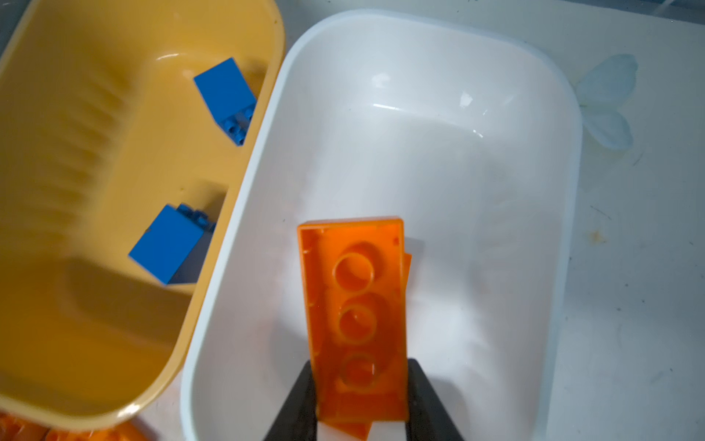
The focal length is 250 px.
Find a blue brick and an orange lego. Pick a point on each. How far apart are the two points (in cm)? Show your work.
Blue brick: pixel (231, 101), depth ~ 17.3 cm
Orange lego: pixel (353, 273), depth ~ 7.9 cm
Difference in the image plane ~ 13.0 cm
Depth difference = 17.3 - 7.9 = 9.4 cm
Distance = sqrt(difference in the image plane**2 + depth difference**2) = sqrt(13.0**2 + 9.4**2) = 16.0 cm
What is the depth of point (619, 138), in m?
0.197
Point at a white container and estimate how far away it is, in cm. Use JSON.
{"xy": [422, 118], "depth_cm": 19.5}
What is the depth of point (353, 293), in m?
0.077
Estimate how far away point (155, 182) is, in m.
0.199
